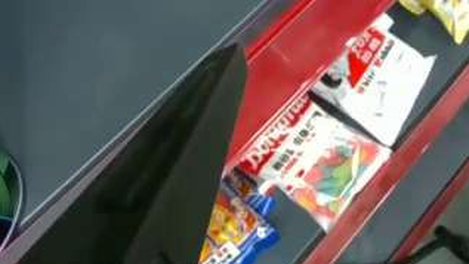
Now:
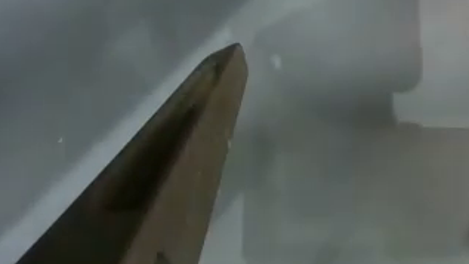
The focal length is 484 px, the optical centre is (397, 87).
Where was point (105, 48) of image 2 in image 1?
out of view
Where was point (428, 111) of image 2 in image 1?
out of view
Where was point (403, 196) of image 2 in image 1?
out of view
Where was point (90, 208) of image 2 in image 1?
on the gripper
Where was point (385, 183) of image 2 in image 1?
out of view
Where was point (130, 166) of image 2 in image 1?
on the gripper
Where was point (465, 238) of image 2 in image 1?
out of view
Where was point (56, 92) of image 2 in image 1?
out of view
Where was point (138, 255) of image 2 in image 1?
on the gripper
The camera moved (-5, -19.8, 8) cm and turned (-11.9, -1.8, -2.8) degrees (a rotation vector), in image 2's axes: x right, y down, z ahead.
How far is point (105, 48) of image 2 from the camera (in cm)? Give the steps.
Same point in image 1: out of view, so can't triangulate
Depth ≈ 16.9 cm
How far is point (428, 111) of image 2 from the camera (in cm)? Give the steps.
Same point in image 1: out of view, so can't triangulate
Depth ≈ 15.6 cm
